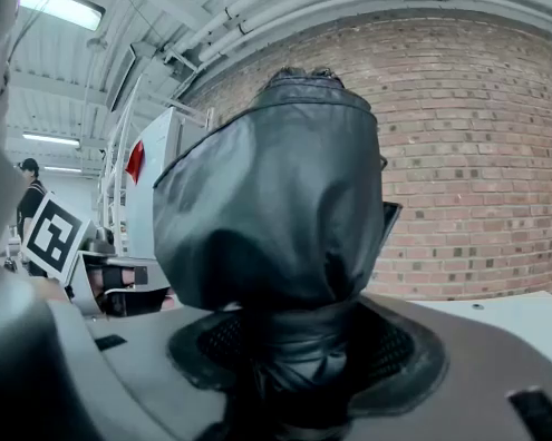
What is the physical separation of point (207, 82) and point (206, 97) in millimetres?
192

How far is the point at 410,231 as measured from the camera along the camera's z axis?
57.8 cm

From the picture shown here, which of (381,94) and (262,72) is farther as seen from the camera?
(262,72)

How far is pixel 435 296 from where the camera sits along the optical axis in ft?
1.696

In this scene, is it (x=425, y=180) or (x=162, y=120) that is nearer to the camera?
(x=162, y=120)

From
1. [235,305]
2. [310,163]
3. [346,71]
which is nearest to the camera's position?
[310,163]

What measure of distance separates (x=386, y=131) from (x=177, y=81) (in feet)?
6.341

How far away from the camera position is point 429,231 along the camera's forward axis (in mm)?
531

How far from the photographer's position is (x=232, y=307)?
0.276 feet

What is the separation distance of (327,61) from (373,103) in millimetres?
416

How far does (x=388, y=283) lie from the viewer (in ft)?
2.099

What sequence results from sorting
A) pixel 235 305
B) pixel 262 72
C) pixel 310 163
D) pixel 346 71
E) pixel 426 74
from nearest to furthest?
1. pixel 310 163
2. pixel 235 305
3. pixel 426 74
4. pixel 346 71
5. pixel 262 72

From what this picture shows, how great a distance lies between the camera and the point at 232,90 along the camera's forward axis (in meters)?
1.127

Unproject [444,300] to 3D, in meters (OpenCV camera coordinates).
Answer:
(0.729, 0.381, 0.491)

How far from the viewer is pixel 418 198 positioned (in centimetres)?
55.0

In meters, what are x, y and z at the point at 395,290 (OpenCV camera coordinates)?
(0.529, 0.331, 0.622)

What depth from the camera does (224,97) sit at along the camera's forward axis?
3.858ft

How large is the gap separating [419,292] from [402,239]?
0.265 metres

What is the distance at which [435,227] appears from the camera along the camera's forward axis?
51.6cm

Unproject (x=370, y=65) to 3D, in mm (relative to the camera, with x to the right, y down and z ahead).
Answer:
(465, -826, 587)

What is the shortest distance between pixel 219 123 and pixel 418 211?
144.2 cm

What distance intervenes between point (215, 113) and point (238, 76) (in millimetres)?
358

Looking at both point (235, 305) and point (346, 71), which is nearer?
point (235, 305)
